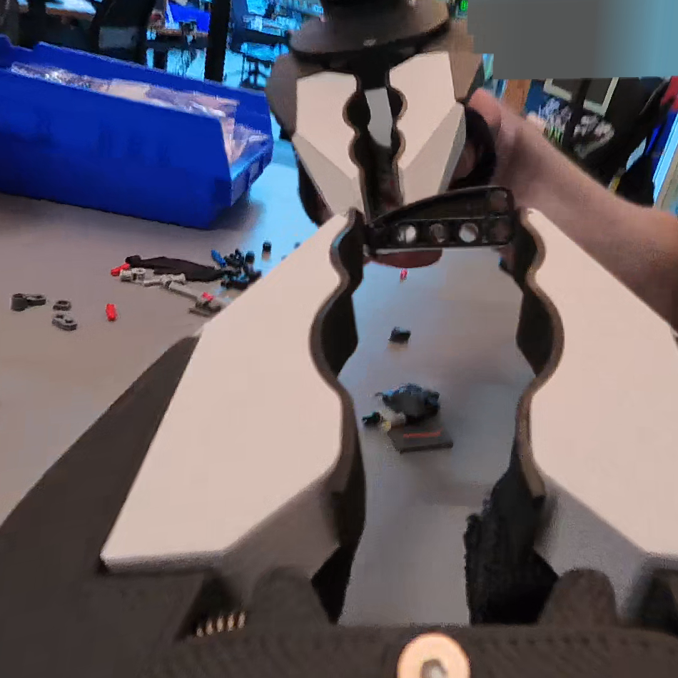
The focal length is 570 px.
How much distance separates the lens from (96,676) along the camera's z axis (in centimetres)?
6.1

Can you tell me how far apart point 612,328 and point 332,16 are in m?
0.23

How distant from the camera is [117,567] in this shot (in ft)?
0.23

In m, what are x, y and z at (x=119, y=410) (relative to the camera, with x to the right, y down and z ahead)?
(-0.029, 0.009, 0.088)

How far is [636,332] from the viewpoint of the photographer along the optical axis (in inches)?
3.41

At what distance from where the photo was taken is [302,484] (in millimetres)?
73

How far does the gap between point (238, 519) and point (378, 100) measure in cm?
22.0

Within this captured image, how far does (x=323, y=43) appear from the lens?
0.24m

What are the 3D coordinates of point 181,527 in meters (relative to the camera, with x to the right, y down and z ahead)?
(-0.017, 0.020, 0.072)

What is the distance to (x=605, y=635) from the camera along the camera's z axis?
5.2 cm

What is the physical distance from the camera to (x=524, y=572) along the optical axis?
0.21 metres

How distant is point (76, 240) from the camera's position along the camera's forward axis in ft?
1.55

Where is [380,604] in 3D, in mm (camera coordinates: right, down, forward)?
(18, 97, 229)

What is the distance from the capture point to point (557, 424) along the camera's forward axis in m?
0.07
